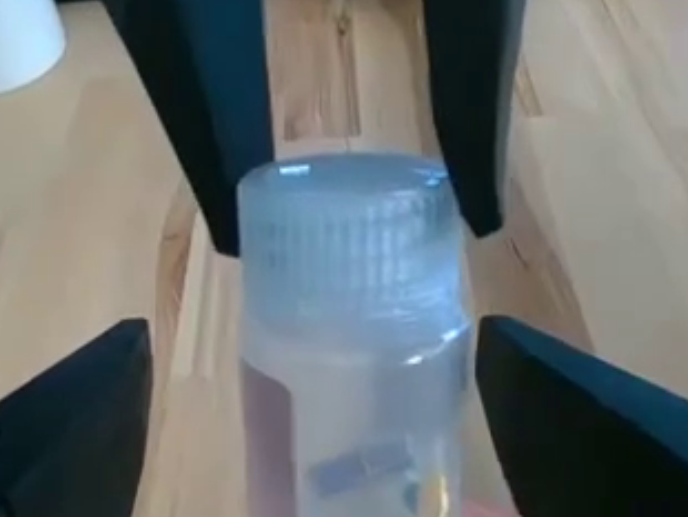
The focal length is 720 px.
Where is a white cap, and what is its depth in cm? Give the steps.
Location: (349, 222)
Opposite edges: (240, 235), (460, 235)
Apparent span = 460 - 240 = 220 px
True span ≈ 2.9 cm
Depth = focal length × true span / apparent span = 720 × 2.9 / 220 = 9.5 cm
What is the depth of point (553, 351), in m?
0.09
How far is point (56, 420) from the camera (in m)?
0.07
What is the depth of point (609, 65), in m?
0.41
